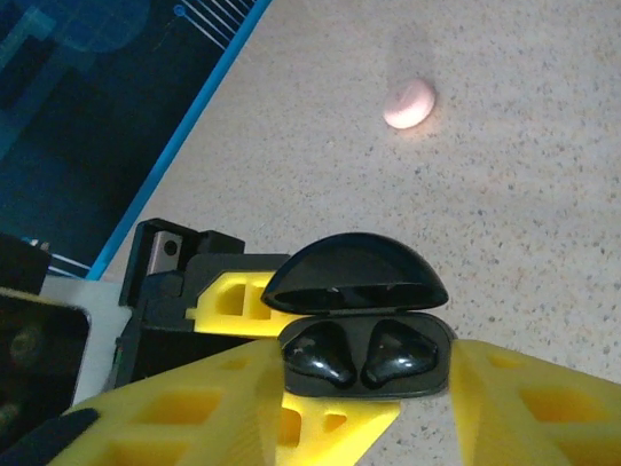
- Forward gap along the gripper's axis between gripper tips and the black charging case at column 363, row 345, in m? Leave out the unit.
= 0.016
